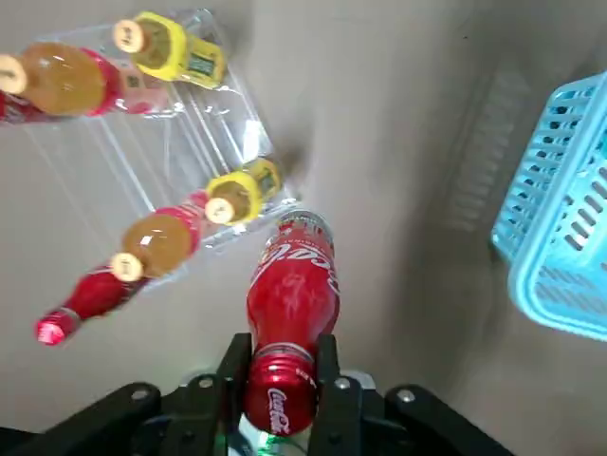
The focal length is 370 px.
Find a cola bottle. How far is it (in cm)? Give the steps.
Location: (289, 299)
Opposite edges: (249, 323), (335, 323)
Span in pixels = 335 - 249 = 86 px
Real span ~ 4.2 cm
Distance = focal length * real span / span in pixels = 370 * 4.2 / 86 = 18.1 cm
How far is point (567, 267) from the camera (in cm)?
57.5
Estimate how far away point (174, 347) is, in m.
0.724
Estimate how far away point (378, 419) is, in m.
0.099
